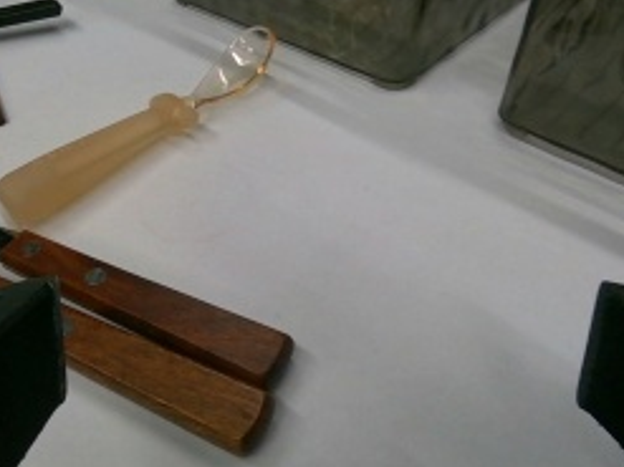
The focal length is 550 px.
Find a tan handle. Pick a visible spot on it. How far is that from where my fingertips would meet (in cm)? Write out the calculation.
Where the fingertips would meet: at (308, 286), depth ≈ 11.2 cm
Tan handle: at (223, 410), depth ≈ 12.9 cm
Forward = object depth − fingertip depth = 12.9 − 11.2 = 1.7 cm
Right of the fingertips ≈ -1.8 cm
Down from the fingertips ≈ 3.0 cm
Total distance = √(forward² + right² + down²) = √(1.7² + (-1.8)² + 3.0²) = 3.9 cm
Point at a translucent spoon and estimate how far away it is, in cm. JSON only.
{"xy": [46, 185], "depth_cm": 18.7}
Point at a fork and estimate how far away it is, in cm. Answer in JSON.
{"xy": [231, 342], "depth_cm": 14.2}
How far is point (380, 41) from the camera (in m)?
0.21
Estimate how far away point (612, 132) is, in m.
0.17
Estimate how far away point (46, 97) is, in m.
0.24
